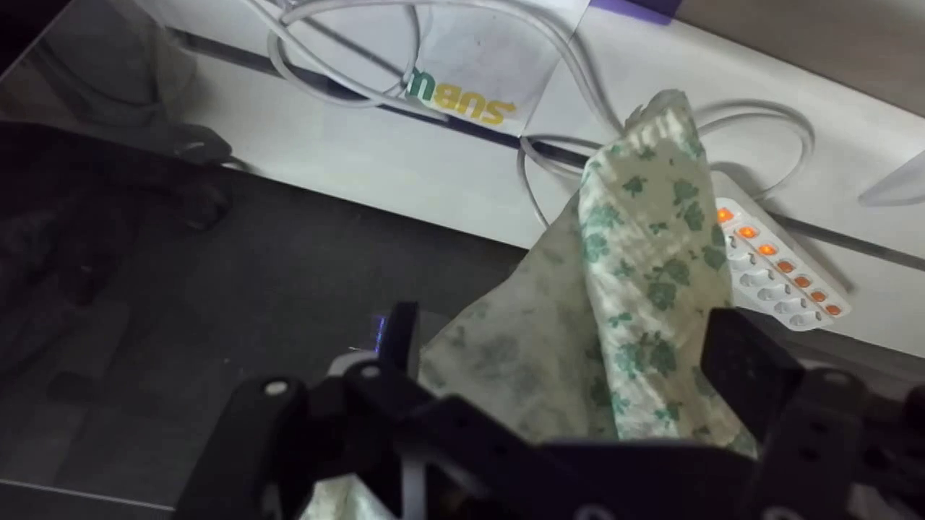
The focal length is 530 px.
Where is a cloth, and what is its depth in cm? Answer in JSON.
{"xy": [566, 352], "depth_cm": 21.6}
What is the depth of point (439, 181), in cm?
60.9
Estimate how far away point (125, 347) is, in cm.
55.6
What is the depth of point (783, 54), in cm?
44.3
